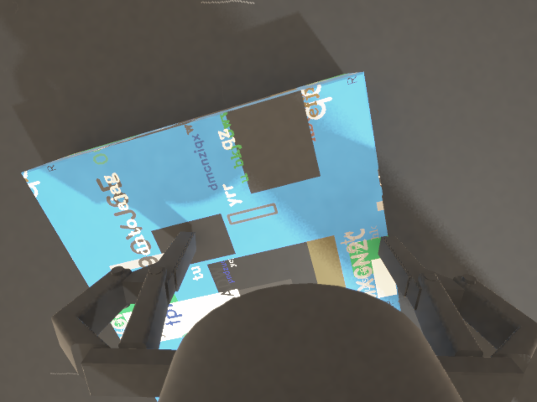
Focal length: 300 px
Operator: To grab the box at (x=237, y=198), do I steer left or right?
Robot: left
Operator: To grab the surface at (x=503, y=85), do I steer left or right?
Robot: right
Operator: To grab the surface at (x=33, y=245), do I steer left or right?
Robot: left
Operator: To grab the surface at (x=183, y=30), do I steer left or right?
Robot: left
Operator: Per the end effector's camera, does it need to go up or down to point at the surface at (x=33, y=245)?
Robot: down
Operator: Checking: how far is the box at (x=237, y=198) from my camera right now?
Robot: 5.9 inches
